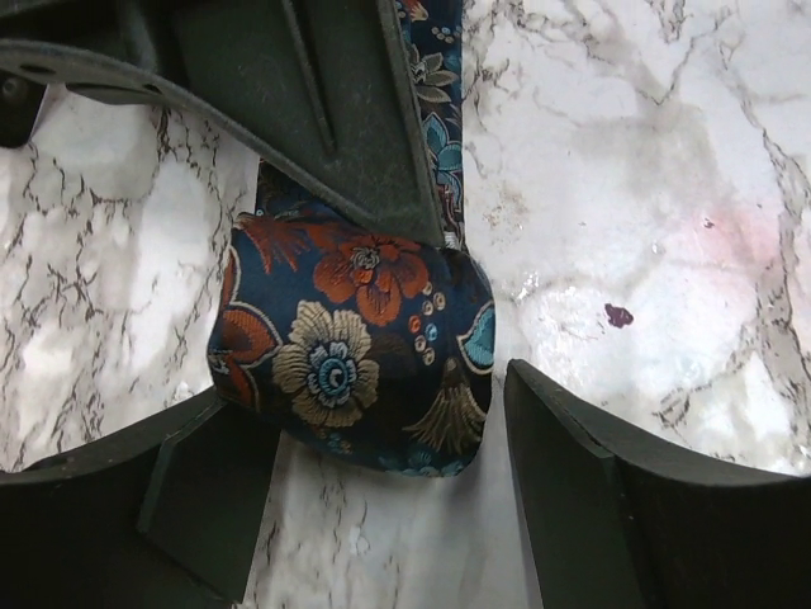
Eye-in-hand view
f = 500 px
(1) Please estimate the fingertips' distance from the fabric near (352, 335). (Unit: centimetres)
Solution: 5.3
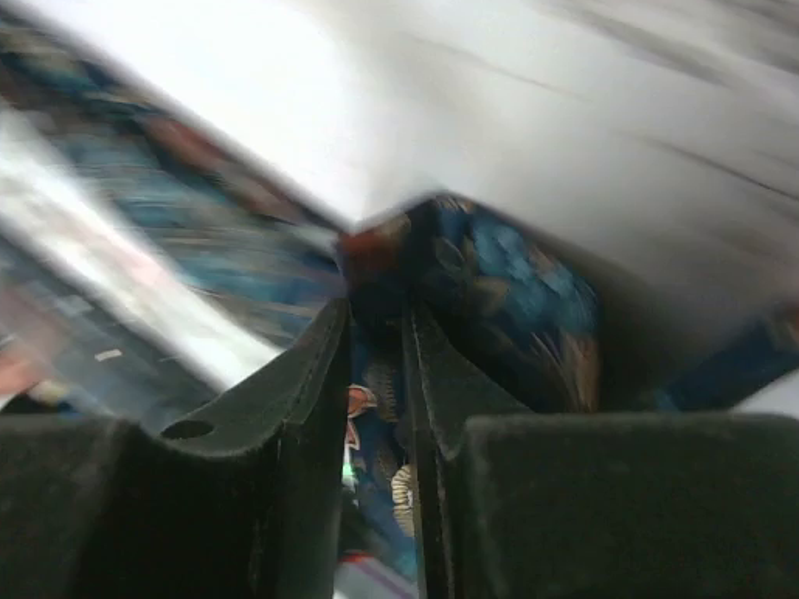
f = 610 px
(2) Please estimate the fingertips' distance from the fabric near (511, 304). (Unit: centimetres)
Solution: 4.2
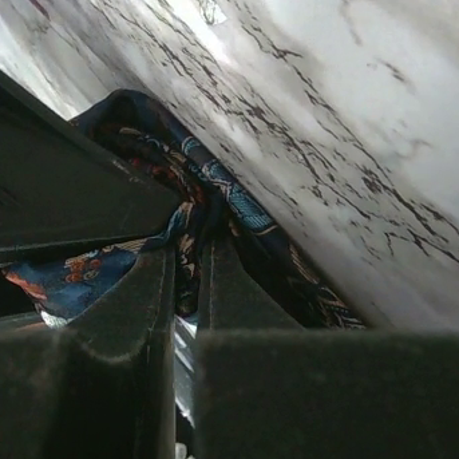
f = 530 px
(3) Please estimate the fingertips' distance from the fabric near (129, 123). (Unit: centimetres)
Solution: 3.7
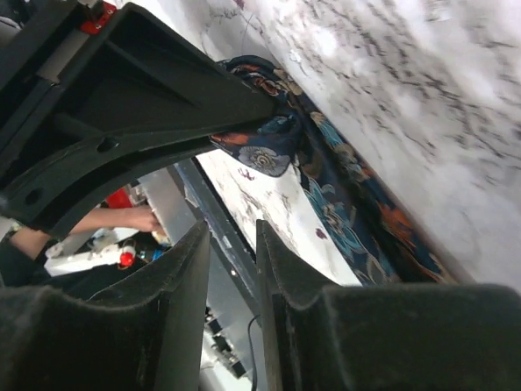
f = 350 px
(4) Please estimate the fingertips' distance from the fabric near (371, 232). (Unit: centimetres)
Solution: 6.1
